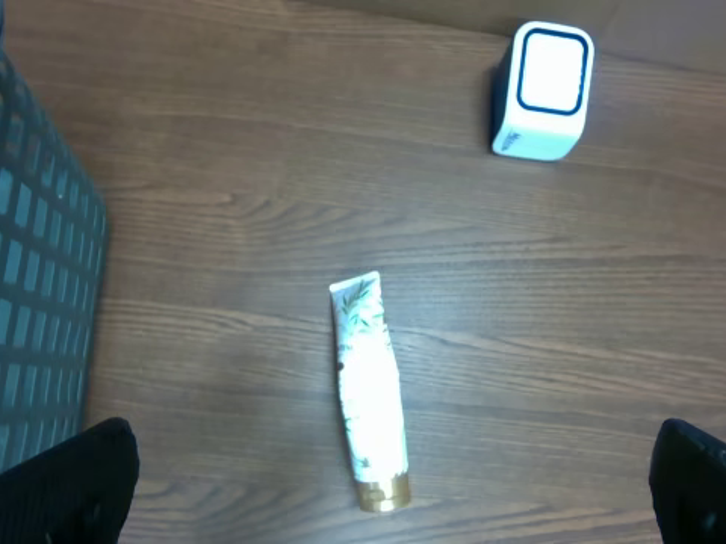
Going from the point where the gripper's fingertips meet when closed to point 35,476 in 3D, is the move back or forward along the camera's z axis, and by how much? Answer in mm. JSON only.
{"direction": "back", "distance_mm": 21}

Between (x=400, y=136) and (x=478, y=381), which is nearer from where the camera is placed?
(x=478, y=381)

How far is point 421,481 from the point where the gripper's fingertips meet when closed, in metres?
0.420

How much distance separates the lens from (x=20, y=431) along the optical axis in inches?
13.20

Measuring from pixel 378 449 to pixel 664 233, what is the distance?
416 mm

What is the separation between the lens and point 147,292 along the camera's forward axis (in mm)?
495

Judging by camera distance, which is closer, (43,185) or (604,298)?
(43,185)

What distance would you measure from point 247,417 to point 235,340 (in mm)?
75

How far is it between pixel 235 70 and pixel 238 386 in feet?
1.138

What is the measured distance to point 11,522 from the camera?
6.9 cm

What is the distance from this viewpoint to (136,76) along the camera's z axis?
1.793 feet

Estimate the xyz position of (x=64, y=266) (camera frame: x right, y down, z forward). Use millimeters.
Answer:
(-230, -4, 388)

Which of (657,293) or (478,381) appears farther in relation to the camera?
(657,293)

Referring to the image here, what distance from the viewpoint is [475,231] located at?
53.8 cm

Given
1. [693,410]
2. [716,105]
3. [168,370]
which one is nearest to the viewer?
[168,370]

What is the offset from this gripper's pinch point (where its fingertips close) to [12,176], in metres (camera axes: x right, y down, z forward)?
(-0.214, -0.092, 0.209)

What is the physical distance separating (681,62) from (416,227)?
421 mm

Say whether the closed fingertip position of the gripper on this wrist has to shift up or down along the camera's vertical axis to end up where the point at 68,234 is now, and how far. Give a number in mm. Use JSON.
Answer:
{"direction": "up", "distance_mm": 63}

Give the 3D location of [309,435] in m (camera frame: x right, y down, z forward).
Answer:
(-0.051, 0.159, 0.477)

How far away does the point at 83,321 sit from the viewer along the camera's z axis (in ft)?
1.426

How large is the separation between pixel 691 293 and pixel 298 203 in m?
0.458

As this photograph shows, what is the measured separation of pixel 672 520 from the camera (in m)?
0.078

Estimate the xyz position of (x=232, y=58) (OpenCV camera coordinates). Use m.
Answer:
(-0.147, -0.242, 0.562)

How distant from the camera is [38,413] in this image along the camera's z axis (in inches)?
14.12

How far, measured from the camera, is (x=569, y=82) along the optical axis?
505mm

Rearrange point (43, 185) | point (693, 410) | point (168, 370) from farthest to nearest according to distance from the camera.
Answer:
point (693, 410)
point (168, 370)
point (43, 185)

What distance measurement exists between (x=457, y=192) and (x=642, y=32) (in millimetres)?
303
